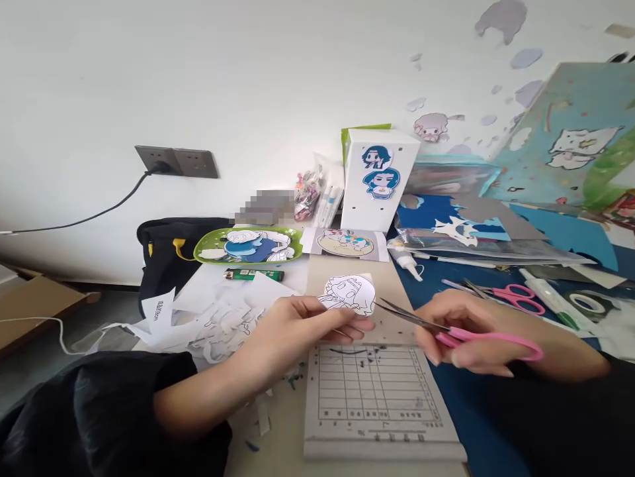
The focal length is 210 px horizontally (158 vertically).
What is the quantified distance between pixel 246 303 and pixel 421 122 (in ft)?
1.780

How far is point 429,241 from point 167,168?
0.628 meters

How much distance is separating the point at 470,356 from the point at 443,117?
527 mm

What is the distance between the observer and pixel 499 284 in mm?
323

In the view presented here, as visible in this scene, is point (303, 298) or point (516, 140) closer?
point (303, 298)

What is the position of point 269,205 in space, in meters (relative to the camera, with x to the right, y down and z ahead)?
(-0.115, -0.105, 0.500)

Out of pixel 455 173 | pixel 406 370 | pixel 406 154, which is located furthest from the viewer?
pixel 455 173

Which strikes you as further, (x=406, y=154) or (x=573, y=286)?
(x=573, y=286)

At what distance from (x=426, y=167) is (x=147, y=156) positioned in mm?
641

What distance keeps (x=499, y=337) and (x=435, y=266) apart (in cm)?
23.4

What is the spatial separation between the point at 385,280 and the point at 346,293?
121 millimetres

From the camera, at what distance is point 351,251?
0.342 m

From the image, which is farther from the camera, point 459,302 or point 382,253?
point 382,253

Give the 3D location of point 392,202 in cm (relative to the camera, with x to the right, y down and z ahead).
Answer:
(12.8, -8.2, 35.4)

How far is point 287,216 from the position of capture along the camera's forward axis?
0.490 meters

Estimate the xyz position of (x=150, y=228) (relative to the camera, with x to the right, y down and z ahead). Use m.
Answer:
(-0.470, -0.037, 0.595)

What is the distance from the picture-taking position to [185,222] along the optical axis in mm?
583

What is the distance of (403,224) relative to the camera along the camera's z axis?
0.338 metres

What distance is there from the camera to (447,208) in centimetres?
37.1

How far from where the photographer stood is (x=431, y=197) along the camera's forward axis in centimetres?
40.1

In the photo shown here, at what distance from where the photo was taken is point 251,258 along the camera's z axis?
1.102 feet

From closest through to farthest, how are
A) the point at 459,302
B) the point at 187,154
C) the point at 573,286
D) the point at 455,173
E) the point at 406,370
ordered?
the point at 459,302, the point at 406,370, the point at 573,286, the point at 455,173, the point at 187,154

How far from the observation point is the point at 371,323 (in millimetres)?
192
